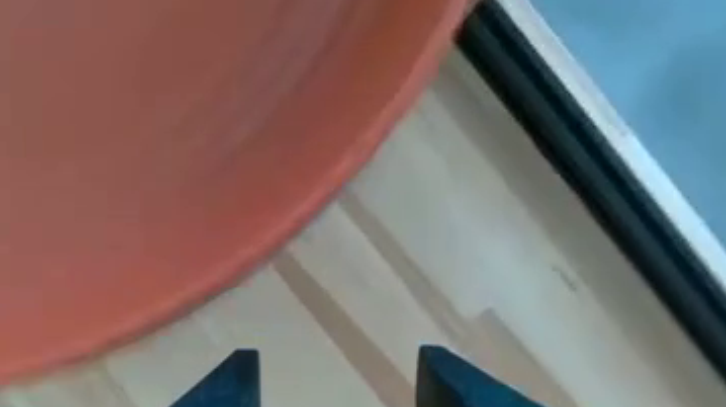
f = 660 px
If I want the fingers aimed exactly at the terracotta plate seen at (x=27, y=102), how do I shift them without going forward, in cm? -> Left by 5.7 cm; up by 4.2 cm.
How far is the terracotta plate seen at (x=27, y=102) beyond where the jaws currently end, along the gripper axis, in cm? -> 2.6 cm.
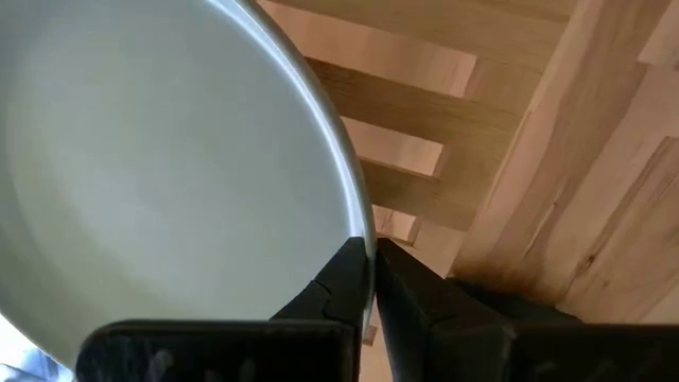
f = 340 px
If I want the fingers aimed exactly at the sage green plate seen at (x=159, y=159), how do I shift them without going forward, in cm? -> Left by 7.7 cm; up by 2.4 cm.
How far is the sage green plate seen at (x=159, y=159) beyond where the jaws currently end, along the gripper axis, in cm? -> 2.6 cm.
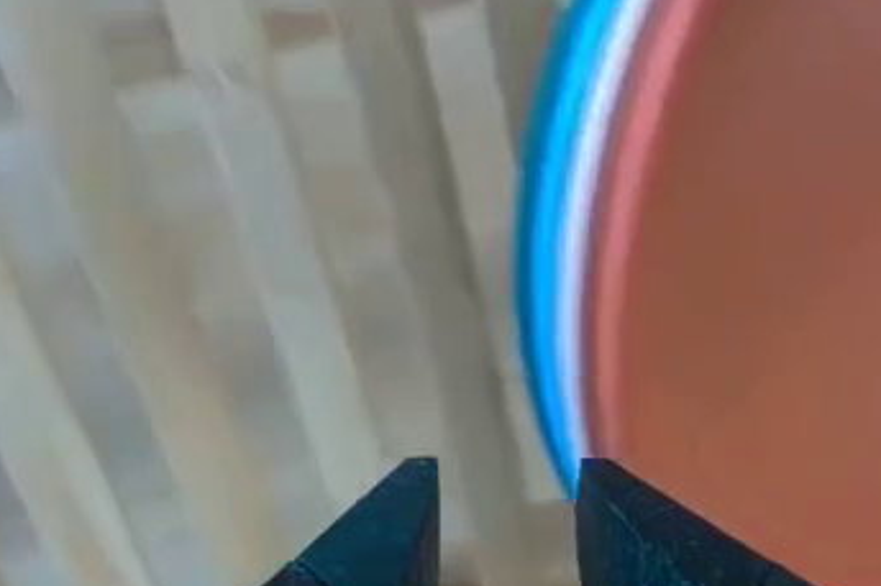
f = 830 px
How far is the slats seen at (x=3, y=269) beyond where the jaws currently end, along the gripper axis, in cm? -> 16.2 cm.
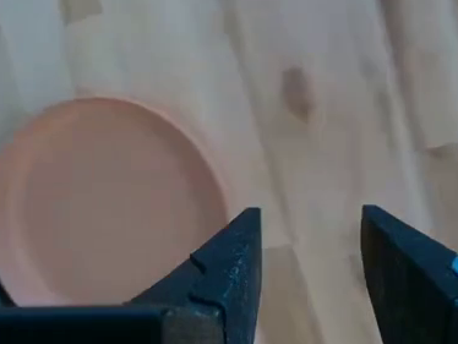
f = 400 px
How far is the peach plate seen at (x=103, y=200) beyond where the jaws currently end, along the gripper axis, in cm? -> 16.8 cm.
